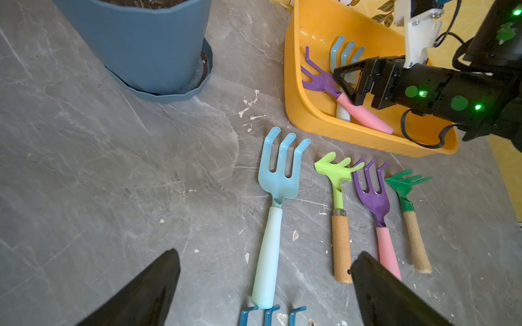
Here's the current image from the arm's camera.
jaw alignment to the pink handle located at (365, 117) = Right: 17 centimeters, up: 1 centimeter.
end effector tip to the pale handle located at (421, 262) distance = 33 centimeters.
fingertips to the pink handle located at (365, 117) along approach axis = 23 centimeters.
